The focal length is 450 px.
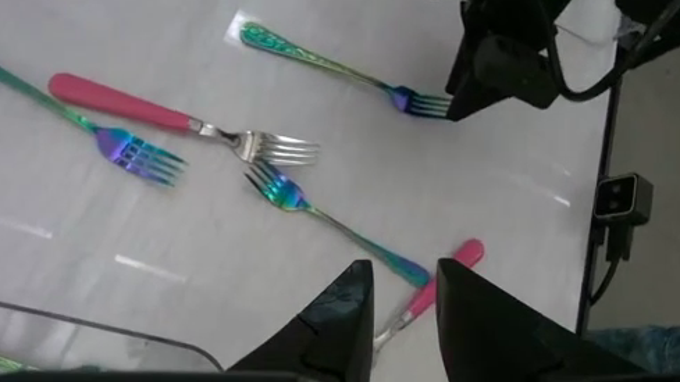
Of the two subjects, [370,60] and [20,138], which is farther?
[370,60]

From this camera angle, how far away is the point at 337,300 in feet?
0.27

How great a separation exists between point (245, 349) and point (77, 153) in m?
0.18

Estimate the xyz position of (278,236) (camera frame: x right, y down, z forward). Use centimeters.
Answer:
(-4.7, 3.6, 35.2)

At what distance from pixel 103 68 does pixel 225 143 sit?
10.2cm

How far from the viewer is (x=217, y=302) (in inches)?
12.87

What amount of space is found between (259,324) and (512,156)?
28.9cm

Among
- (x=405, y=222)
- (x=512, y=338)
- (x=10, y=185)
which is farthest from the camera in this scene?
(x=405, y=222)

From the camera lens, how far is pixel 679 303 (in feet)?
5.30

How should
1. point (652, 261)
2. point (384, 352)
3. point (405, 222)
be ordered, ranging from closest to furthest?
point (384, 352) → point (405, 222) → point (652, 261)

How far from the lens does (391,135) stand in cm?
40.4

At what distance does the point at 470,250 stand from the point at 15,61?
37.7 centimetres

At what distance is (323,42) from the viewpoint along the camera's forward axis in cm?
40.3

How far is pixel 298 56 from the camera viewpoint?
1.272 ft

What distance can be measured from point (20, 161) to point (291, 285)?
7.99 inches

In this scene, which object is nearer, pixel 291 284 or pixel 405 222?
pixel 291 284

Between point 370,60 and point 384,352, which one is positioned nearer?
point 384,352

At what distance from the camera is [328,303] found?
3.13 inches

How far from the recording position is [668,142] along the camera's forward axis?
5.859ft

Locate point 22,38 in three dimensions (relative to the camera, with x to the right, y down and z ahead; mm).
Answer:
(-223, -107, 326)

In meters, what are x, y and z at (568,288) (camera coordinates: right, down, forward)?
(0.225, 0.096, 0.430)

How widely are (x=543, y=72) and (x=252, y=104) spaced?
0.713 ft

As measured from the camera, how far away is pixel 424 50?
0.44 meters
